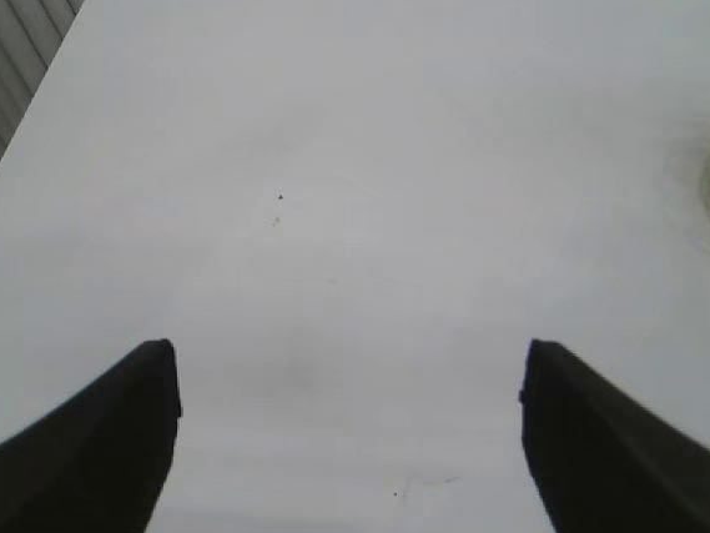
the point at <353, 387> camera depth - 35.0 cm
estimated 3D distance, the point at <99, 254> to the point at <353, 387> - 17.8 cm
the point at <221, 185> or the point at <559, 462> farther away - the point at <221, 185>
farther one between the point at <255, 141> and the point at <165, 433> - the point at <255, 141>
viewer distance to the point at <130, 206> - 41.6 cm
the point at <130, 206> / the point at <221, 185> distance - 5.9 cm
